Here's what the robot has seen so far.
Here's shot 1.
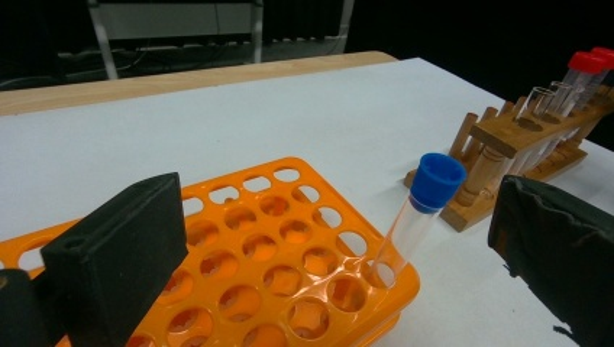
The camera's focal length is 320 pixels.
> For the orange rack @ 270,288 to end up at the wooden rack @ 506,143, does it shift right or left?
right
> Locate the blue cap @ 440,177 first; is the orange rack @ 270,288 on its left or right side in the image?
left
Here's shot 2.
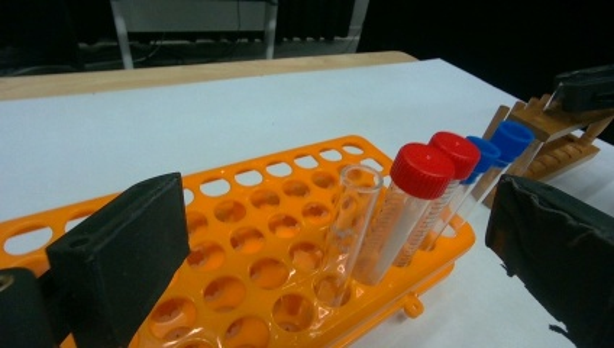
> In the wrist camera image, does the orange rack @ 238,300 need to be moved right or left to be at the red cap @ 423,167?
right
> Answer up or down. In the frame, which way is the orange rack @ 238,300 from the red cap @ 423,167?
down
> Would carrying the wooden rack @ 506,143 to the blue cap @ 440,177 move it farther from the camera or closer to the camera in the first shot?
closer
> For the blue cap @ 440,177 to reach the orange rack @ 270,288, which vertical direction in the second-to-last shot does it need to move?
down
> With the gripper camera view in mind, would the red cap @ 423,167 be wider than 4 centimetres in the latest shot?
no
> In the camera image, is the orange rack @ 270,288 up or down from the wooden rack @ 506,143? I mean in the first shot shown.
down
